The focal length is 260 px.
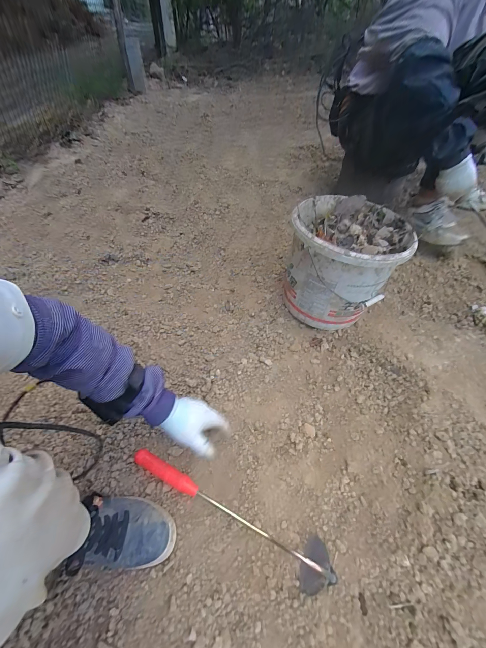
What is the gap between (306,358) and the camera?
64.6 cm

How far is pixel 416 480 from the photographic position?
18.44 inches

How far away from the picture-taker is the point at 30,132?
1411 millimetres

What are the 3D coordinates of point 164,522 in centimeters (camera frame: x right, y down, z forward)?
(-12.5, 31.5, 41.8)

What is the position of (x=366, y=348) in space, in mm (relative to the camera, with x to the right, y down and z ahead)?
(306, 59, 650)

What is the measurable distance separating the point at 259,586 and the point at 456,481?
37.4 cm

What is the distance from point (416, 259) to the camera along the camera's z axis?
858mm

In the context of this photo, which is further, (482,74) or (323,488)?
(482,74)

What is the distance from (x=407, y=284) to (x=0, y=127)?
72.94 inches

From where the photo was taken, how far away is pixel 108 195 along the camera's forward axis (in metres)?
1.20

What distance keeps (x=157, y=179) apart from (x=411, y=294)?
1244mm

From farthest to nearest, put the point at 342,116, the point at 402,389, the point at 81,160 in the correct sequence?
the point at 81,160, the point at 342,116, the point at 402,389

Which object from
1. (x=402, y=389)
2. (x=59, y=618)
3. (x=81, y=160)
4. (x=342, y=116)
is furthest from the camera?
(x=81, y=160)

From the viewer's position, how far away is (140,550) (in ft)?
1.29

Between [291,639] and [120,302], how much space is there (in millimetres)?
770

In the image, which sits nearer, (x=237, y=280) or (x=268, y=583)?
(x=268, y=583)

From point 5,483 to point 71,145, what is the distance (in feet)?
6.69

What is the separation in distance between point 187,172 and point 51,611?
1.53 meters

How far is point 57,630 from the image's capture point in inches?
14.72

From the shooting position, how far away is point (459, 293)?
2.471ft

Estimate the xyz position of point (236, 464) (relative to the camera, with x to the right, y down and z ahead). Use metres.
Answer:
(-0.012, 0.269, 0.506)

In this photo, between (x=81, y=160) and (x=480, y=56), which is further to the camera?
(x=81, y=160)

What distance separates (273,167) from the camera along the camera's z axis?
1371 millimetres
